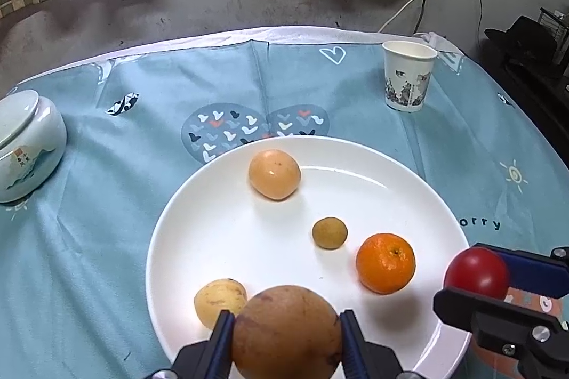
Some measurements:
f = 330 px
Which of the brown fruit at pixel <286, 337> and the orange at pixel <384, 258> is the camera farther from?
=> the orange
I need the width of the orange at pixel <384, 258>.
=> 1.7 in
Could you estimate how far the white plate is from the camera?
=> 10.5 in
